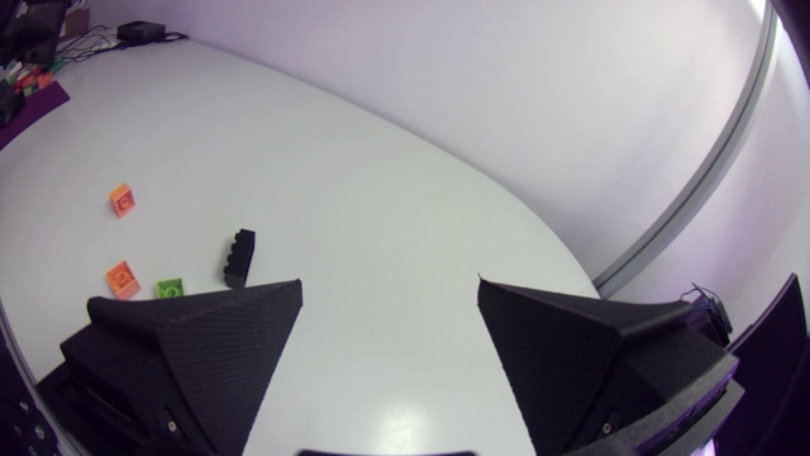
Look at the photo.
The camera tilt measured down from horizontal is 39°.
